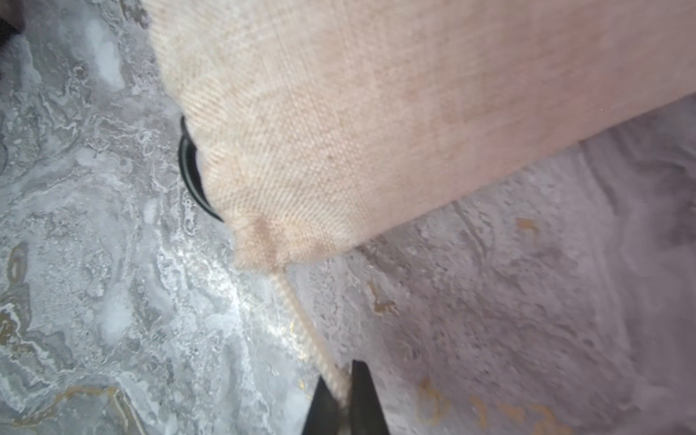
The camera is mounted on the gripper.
Q: Who's farther from the camera here, point (601, 235) or point (405, 109)?
A: point (601, 235)
Q: What is the distance between the camera and point (38, 57) in cm?
A: 13.6
Q: How far from the camera would you say point (387, 387) is in cm?
A: 12.5
Q: More than 20 cm between the camera and point (192, 200)? Write 1 for yes and 0 for no.
A: 0
Q: What is the Euclidean distance between point (387, 387) and point (38, 57) in cm?
A: 21.1
Q: how far away is point (34, 227) from the camera in this shot
Measure in cm.
A: 13.9
